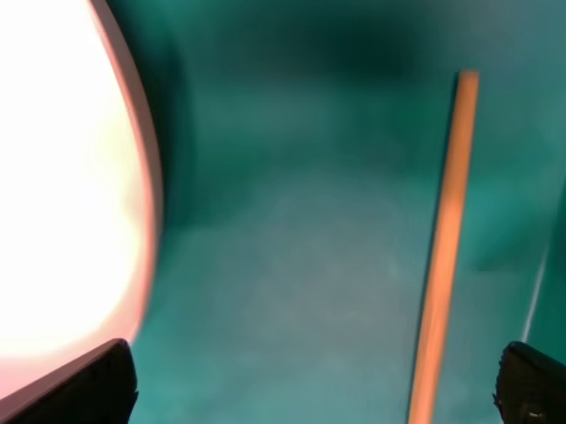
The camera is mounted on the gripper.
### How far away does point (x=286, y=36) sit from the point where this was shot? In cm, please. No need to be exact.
about 10cm

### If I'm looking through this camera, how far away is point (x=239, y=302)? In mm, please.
about 133mm

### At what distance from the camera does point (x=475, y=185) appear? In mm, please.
about 103mm

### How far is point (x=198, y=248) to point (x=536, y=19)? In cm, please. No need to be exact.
about 11cm

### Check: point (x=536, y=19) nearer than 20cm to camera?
yes

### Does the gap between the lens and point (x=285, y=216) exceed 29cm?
no

